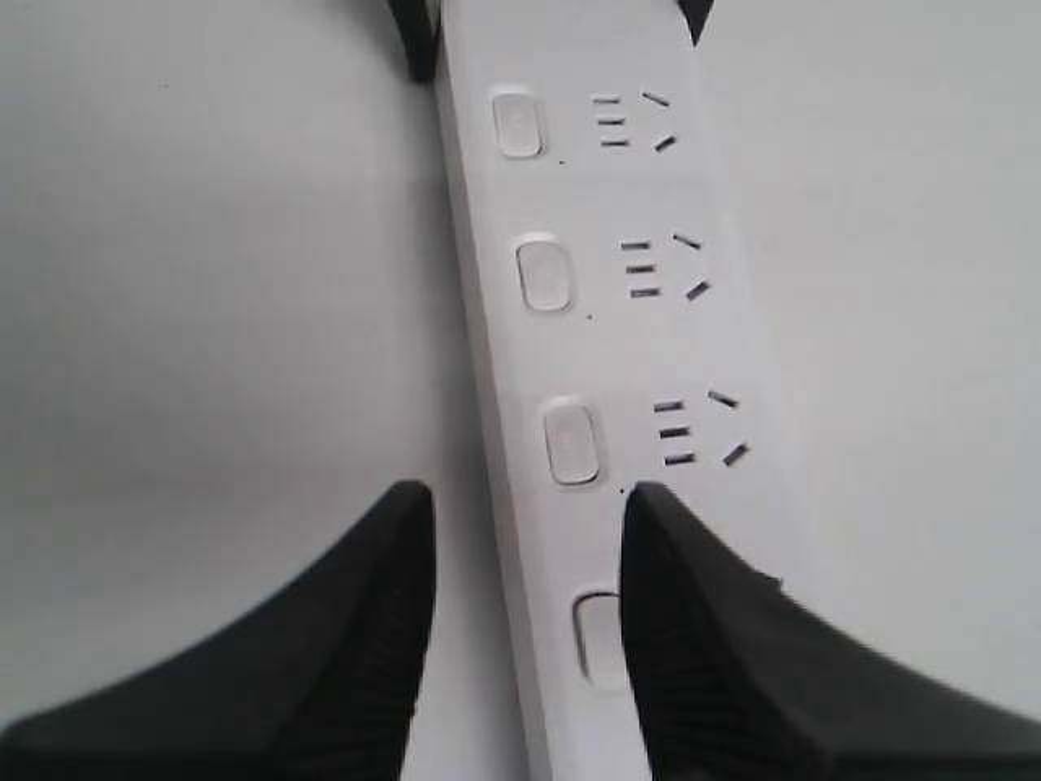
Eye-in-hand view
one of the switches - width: 1.1 centimeters
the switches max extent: 1.8 centimeters
